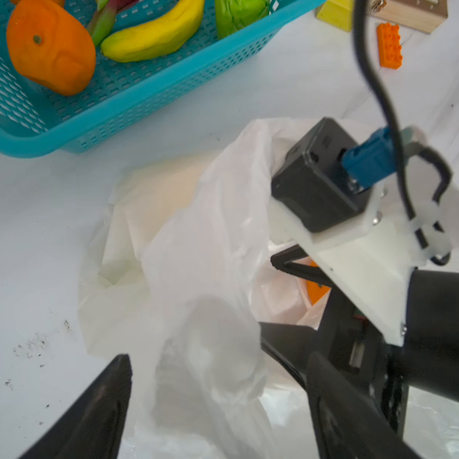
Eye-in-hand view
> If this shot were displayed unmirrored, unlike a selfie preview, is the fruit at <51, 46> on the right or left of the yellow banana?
Left
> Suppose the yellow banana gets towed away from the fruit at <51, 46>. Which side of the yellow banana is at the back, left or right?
Left
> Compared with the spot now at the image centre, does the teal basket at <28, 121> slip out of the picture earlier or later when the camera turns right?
Earlier
